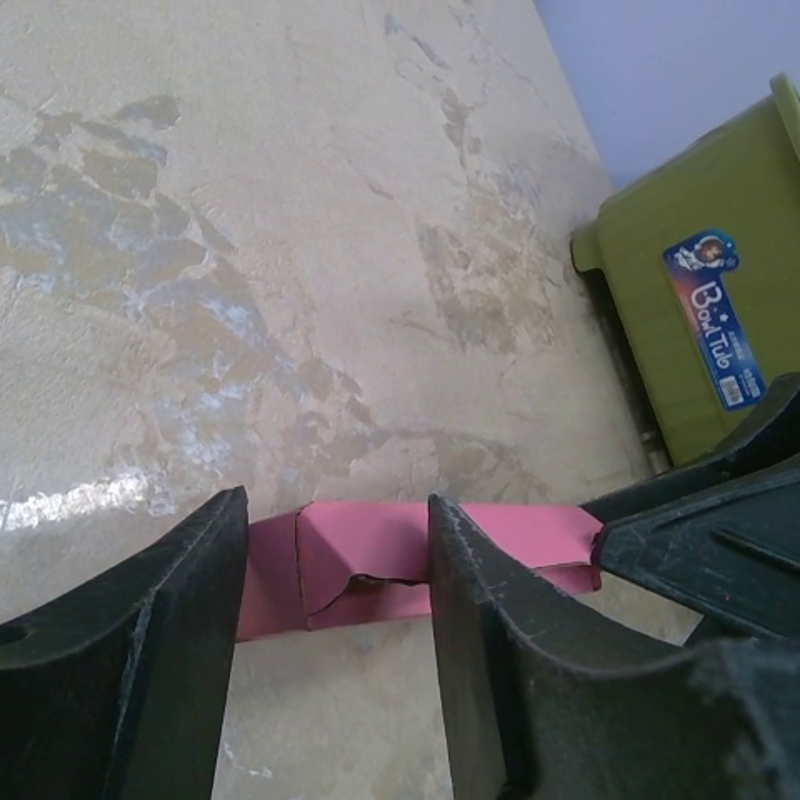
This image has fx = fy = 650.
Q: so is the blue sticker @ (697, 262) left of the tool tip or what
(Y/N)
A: N
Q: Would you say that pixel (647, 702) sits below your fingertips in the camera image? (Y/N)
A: Y
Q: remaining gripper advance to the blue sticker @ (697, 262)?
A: 11.2 in
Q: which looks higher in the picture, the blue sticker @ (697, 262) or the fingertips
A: the blue sticker @ (697, 262)
